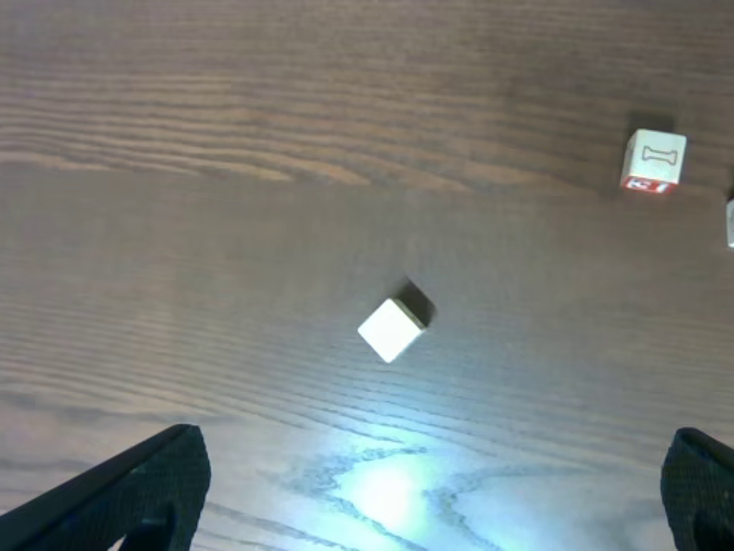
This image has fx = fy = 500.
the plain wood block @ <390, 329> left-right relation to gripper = left
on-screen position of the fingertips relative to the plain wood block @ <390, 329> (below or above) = below
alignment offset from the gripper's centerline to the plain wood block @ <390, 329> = left 1 in, then down 4 in
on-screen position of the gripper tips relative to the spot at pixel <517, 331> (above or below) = below
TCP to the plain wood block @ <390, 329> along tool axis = 8 in
